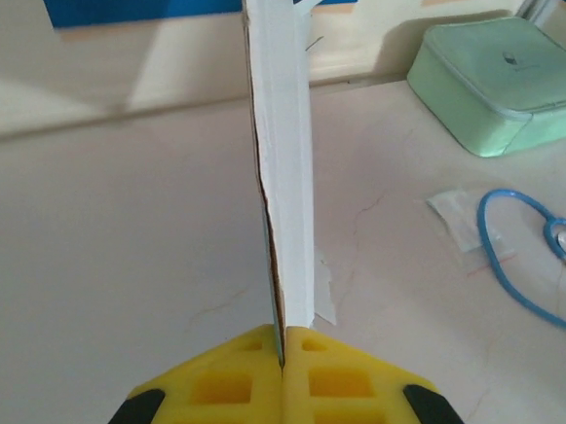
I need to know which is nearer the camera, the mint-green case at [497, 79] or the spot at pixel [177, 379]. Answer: the spot at pixel [177, 379]
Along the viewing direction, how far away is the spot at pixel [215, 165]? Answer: 51.8 cm
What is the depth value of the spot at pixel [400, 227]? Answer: 50.3 cm
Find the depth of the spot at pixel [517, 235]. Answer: 52.1 cm
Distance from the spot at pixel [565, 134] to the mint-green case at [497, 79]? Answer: 18.7 cm
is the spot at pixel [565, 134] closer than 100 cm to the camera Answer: yep
